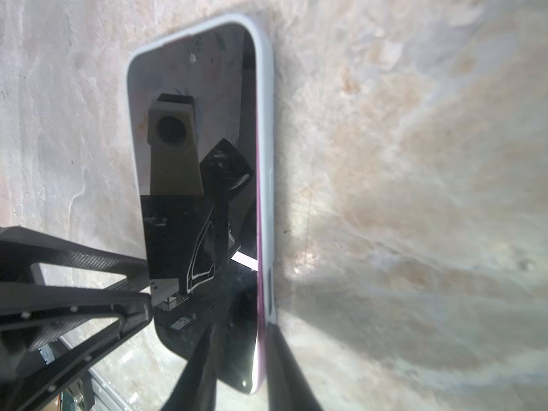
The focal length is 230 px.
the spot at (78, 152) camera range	150 mm
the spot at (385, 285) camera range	88 mm
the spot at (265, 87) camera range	83 mm
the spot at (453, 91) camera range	69 mm
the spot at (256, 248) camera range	96 mm
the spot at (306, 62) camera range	80 mm
